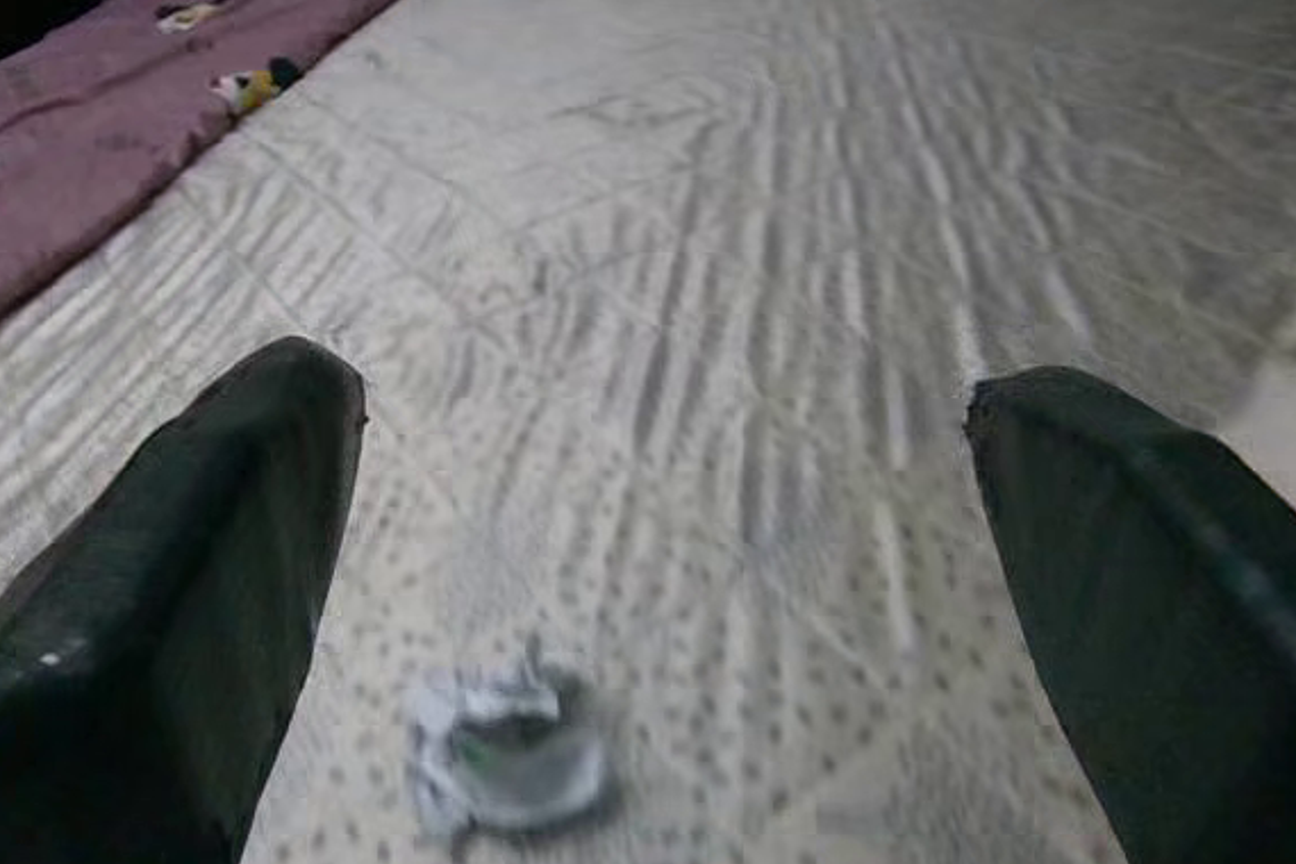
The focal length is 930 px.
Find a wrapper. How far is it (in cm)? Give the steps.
Pixel: (510, 758)
Edges: (408, 783), (592, 715)
Span in pixels = √((592 - 408)² + (783 - 715)²) = 196 px
Actual span ≈ 8.1 cm
Depth = focal length · actual span / span in pixels = 930 · 8.1 / 196 = 38.4 cm
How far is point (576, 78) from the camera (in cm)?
100.7
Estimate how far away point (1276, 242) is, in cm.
66.6
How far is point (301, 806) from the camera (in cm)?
38.3
